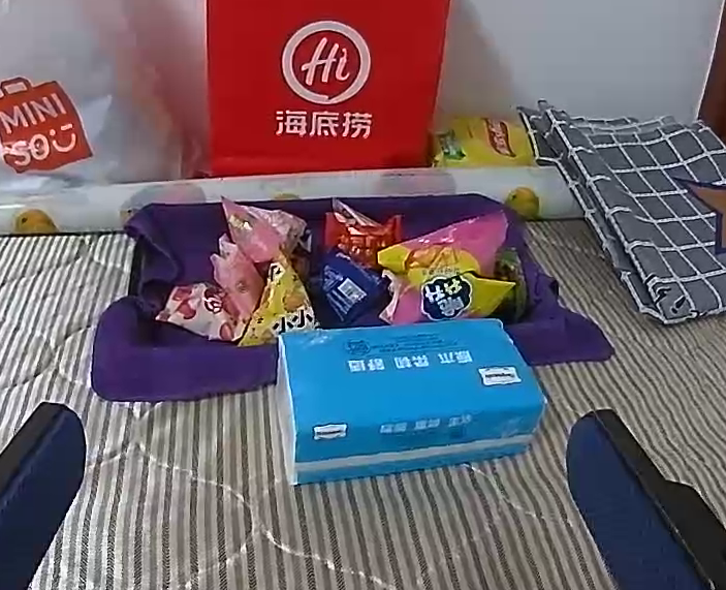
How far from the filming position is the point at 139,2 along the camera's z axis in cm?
59.8

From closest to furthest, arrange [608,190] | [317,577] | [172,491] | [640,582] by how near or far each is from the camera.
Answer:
[640,582]
[317,577]
[172,491]
[608,190]

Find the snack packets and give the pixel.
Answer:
(324,285)

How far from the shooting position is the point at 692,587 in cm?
7.0

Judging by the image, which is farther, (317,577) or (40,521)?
(317,577)

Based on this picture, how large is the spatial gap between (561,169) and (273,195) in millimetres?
316

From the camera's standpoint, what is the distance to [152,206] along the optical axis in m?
0.562

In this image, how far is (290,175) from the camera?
612 mm

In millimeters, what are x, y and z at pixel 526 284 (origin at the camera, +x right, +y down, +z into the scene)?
(134, -7, 513)

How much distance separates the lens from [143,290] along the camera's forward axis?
0.479m

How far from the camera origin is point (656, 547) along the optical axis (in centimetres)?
8.2

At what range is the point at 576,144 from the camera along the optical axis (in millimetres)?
633

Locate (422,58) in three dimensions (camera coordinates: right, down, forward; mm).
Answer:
(60, -226, 582)

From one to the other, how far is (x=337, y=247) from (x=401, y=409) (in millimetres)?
217

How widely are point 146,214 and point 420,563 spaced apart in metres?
0.386

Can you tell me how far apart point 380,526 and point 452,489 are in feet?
0.181

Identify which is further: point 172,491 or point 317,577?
point 172,491

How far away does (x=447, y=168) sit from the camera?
65.1cm
